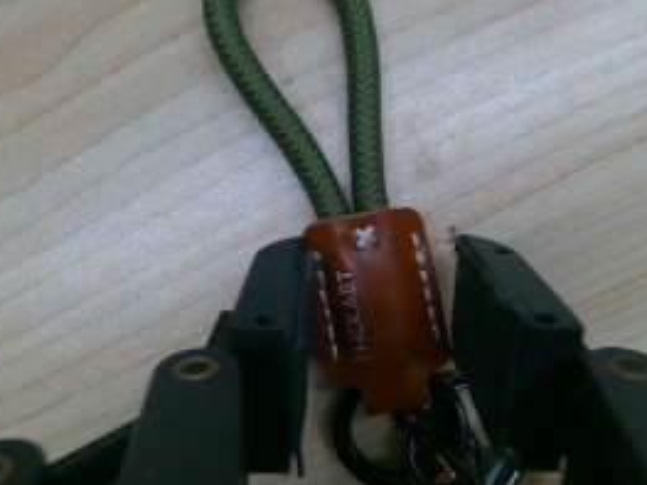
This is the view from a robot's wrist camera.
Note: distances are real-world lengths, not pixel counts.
A straight line from pixel (257, 129) to pixel (389, 382) would be 2 inches long.
Looking through the camera, pixel (387, 311) is about 3 inches away.
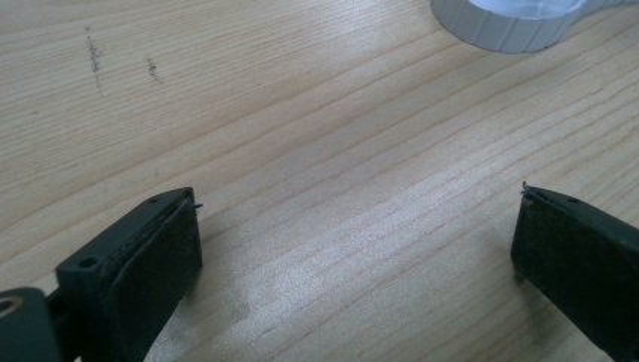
A straight line from pixel (446, 35) to pixel (376, 213) would be 3 inches long.
Looking through the camera, pixel (317, 121) is about 5 inches away.
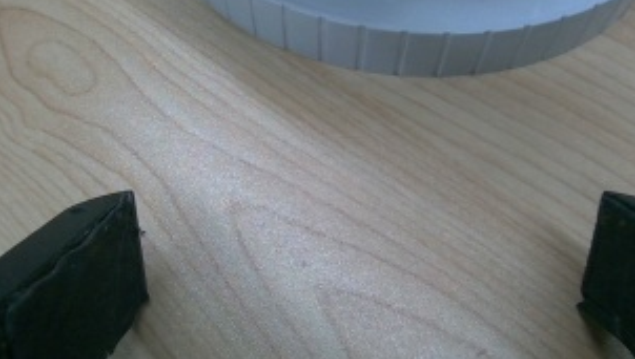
A straight line from pixel (612, 76) to pixel (173, 288) would be 5 inches long.
Looking through the camera, pixel (118, 219) is about 3 inches away.
